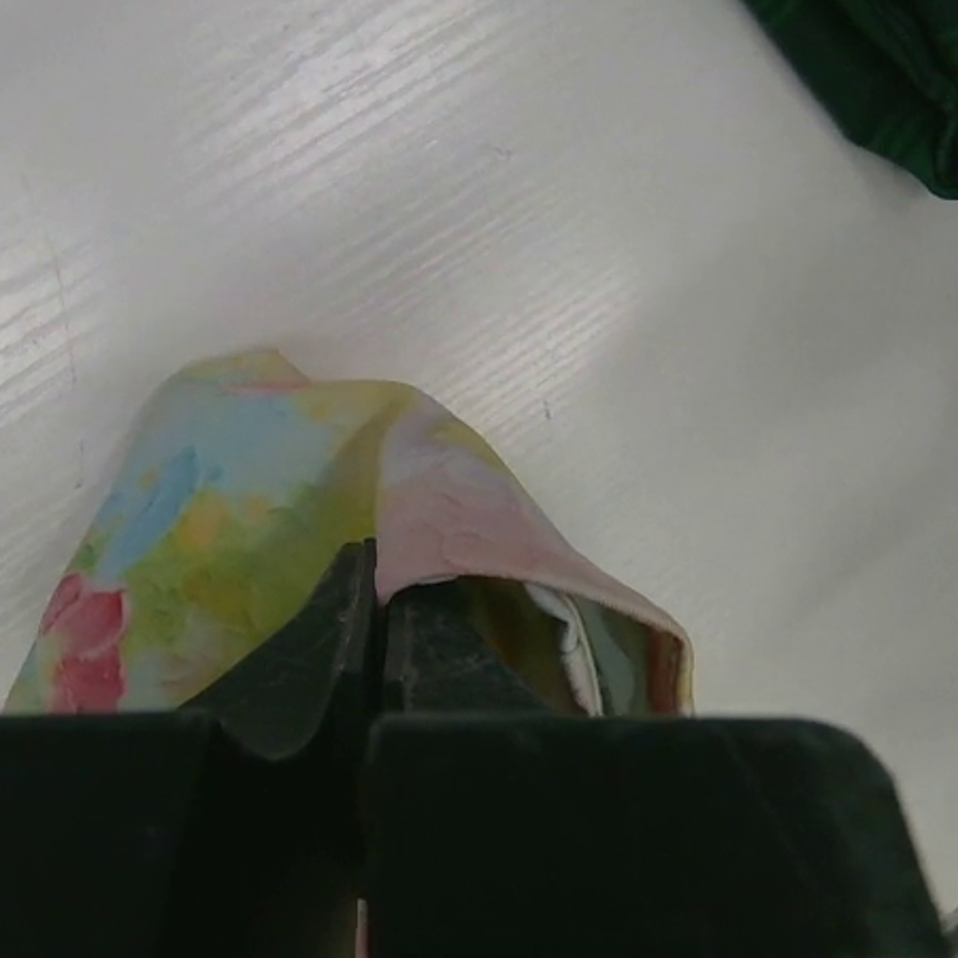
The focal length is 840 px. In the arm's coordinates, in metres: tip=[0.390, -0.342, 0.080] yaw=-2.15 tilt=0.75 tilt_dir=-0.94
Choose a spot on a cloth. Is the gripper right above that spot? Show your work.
Cloth: pixel (950, 60)
Going straight down, the gripper lands at: (324, 493)
Gap right in the picture ≈ 0.151 m
Gap up in the picture ≈ 0.104 m
Picture right, in the arm's axes = (cos(yaw), sin(yaw)) = (cos(-2.15), sin(-2.15)) = (-0.547, -0.837)
Picture up, in the arm's axes = (-sin(yaw), cos(yaw)) = (0.837, -0.547)
Move = gap right × picture right + gap up × picture up = 0.151 × (-0.547, -0.837) + 0.104 × (0.837, -0.547) = (0.004, -0.183) m
New position = tip + move = (0.390, -0.342) + (0.004, -0.183) = (0.394, -0.525) m
Length of the move = √(0.004² + (-0.183)²) = 0.183 m
Lined up (within 0.02 m)? 0.183 ≥ 0.02, so no
